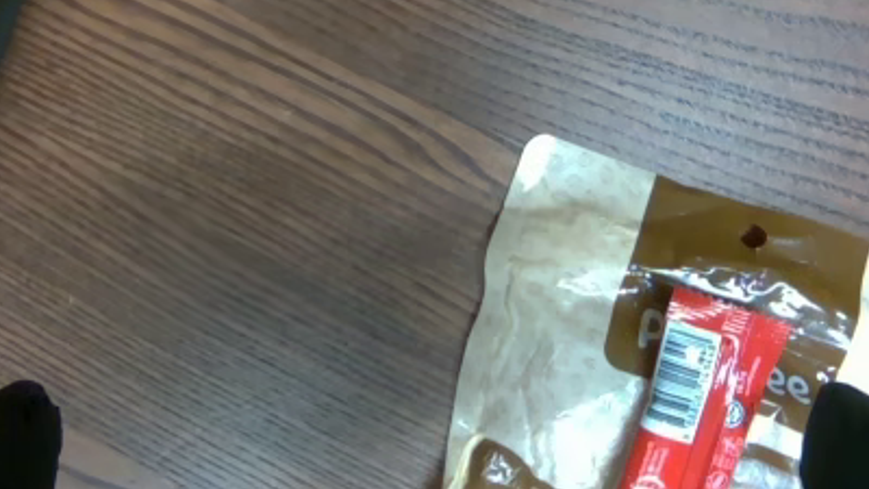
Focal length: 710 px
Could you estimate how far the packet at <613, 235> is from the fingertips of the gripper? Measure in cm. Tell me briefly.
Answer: Distance is 15.7 centimetres.
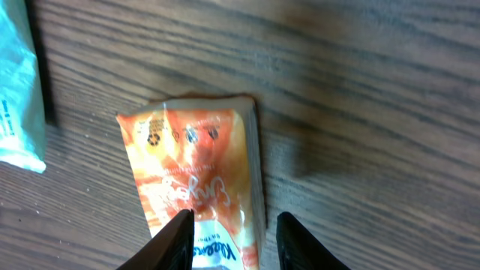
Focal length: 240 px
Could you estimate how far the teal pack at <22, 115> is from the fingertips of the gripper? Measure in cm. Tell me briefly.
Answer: Distance is 11.2 centimetres.
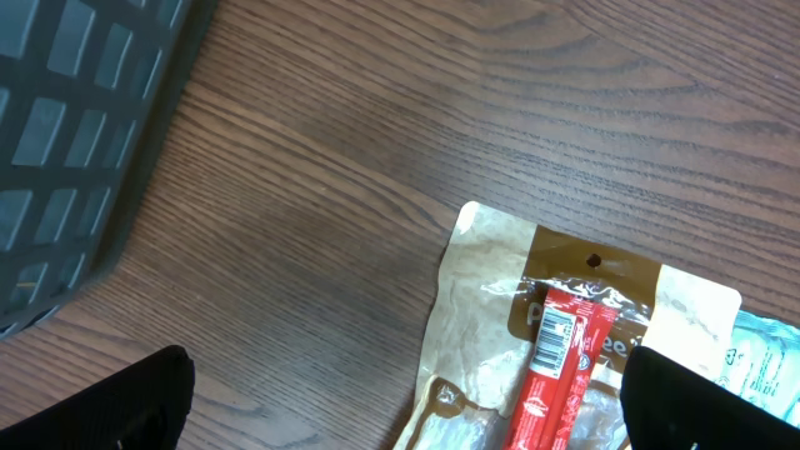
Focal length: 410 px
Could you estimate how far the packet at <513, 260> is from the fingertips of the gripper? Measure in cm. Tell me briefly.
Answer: Distance is 15.6 centimetres.
